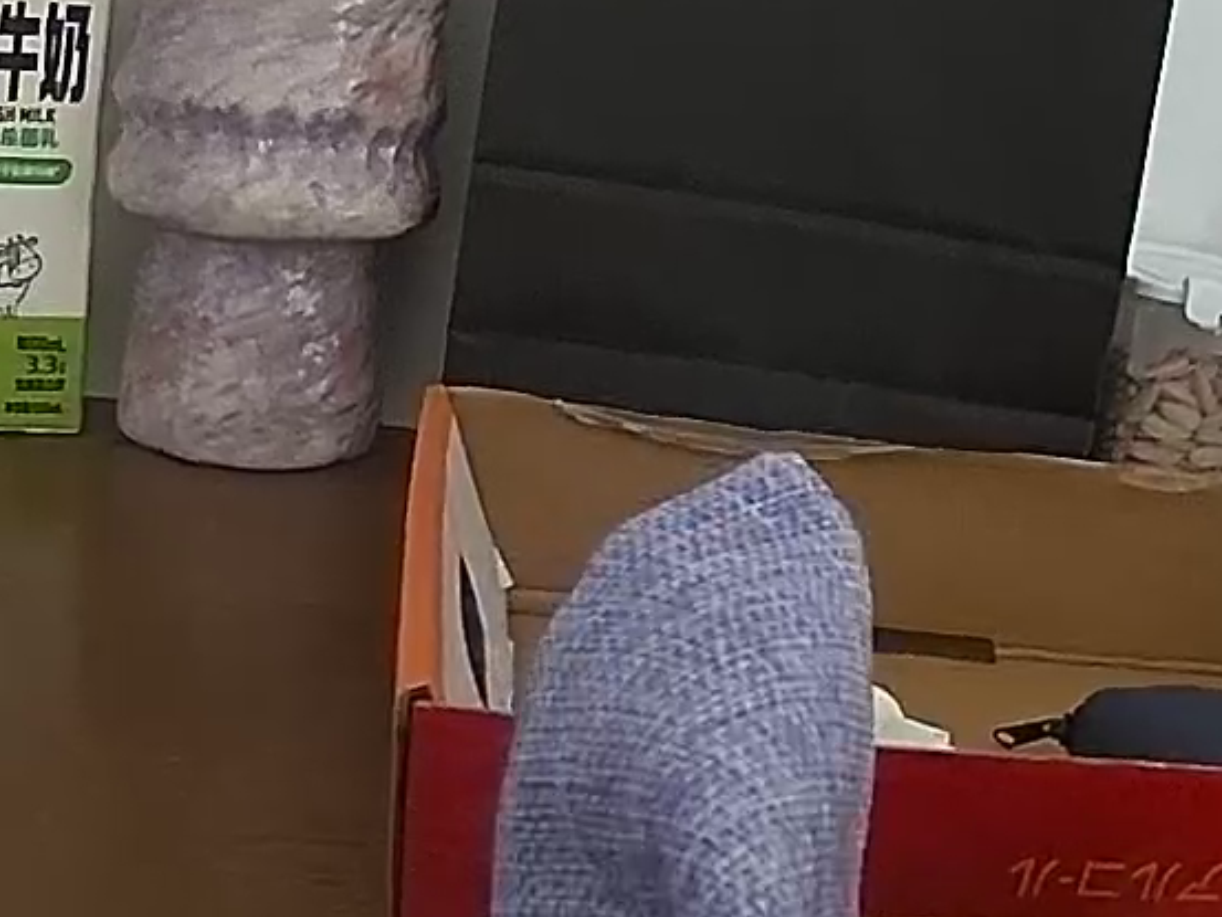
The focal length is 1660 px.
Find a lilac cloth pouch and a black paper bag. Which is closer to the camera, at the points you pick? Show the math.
Lilac cloth pouch: pixel (697, 717), depth ≈ 13.4 cm
Black paper bag: pixel (831, 18), depth ≈ 59.2 cm
Comparison: 13.4 < 59.2
Answer: lilac cloth pouch
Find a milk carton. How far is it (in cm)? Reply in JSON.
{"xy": [20, 29], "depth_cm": 56.7}
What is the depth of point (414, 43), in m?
0.588
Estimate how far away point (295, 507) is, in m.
0.595
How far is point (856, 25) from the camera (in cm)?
59.3
